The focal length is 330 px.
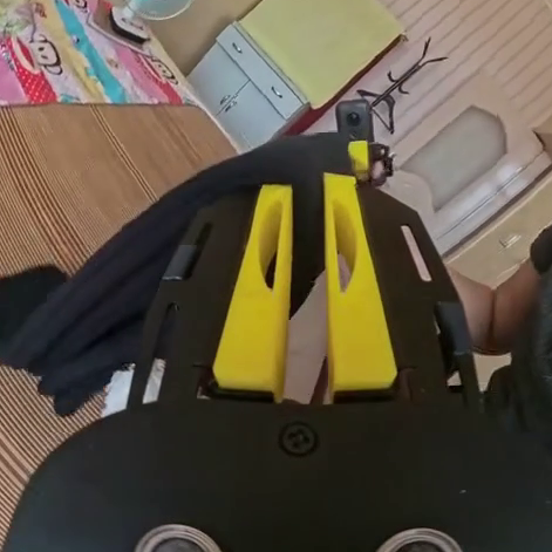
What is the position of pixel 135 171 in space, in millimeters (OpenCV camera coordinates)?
(-368, -248, 785)

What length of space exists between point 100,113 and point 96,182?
244 millimetres

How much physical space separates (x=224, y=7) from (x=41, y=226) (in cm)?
176.3

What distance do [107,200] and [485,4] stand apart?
2622 millimetres

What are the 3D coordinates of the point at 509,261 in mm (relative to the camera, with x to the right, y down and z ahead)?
(1052, -5, 1286)

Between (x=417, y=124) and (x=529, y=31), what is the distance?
118.7cm

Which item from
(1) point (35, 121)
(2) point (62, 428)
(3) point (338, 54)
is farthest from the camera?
(3) point (338, 54)

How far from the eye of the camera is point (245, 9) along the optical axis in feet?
5.348

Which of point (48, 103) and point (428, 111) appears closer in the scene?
point (48, 103)

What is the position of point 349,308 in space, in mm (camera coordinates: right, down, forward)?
(17, 8, 79)

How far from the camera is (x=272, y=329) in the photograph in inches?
3.00

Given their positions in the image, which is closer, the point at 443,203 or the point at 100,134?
the point at 100,134

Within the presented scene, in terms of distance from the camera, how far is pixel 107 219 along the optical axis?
0.664 m

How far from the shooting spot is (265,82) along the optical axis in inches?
69.91

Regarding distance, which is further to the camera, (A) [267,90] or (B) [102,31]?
(A) [267,90]

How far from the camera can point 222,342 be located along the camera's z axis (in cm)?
7.5

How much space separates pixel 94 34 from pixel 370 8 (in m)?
1.618

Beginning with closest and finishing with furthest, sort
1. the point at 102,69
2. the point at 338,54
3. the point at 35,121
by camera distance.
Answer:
the point at 35,121 < the point at 102,69 < the point at 338,54

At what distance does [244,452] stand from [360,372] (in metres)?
0.029

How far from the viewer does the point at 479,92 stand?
1.810 metres

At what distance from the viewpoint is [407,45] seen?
1740 millimetres

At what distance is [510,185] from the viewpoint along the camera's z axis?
81.14 inches

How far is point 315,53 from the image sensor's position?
1703mm
